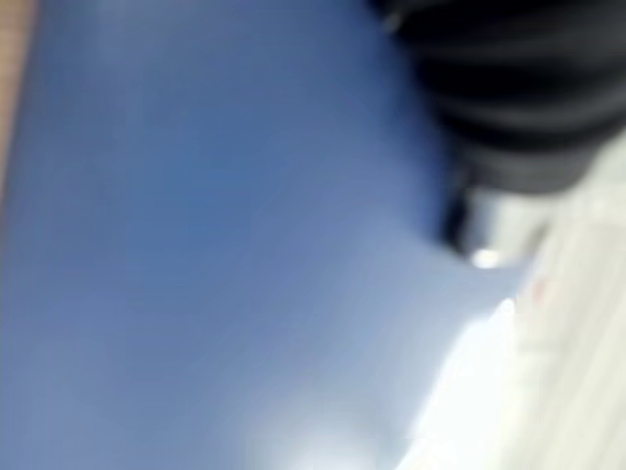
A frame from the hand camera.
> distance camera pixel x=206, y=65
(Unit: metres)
Looks like 0.075 m.
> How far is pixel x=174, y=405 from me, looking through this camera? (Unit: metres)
Approximately 0.097 m.
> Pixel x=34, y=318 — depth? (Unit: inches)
Estimated at 3.0 in.
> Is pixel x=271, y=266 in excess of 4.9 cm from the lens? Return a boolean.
true
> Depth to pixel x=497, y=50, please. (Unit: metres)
Pixel x=497, y=50 sits about 0.075 m away.
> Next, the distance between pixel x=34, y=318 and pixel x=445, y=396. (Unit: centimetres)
~16.8 cm
